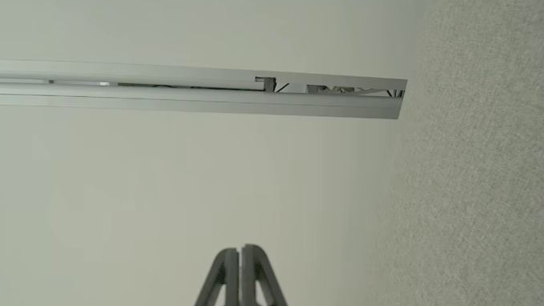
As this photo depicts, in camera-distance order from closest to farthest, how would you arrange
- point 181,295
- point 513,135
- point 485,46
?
1. point 513,135
2. point 485,46
3. point 181,295

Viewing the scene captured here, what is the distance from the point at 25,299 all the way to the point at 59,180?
0.334 m

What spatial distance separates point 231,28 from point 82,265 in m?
0.573

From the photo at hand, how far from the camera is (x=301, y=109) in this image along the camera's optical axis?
2.354ft

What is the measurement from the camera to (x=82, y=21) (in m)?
0.653

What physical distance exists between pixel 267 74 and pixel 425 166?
16.92 inches

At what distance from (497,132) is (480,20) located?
2.98 inches

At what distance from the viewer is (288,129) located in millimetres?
725

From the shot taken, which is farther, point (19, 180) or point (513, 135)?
point (19, 180)

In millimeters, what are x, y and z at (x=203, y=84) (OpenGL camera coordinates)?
(-119, 115, -697)

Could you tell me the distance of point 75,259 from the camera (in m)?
0.794

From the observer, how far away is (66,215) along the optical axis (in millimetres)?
761

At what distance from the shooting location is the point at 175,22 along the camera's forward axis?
662 mm

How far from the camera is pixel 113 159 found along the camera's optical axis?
0.729 meters

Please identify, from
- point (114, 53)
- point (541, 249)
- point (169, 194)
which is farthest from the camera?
point (169, 194)

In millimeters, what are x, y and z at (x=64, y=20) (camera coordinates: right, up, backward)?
(-337, 214, -652)

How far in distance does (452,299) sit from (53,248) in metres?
0.801

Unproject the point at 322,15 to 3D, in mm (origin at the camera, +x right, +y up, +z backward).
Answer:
(77, 211, -671)

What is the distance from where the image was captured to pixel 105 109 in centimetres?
69.9

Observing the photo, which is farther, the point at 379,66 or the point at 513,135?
the point at 379,66

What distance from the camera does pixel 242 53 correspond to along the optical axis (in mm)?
683

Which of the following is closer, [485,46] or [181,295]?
[485,46]

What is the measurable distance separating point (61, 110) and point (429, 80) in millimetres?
620
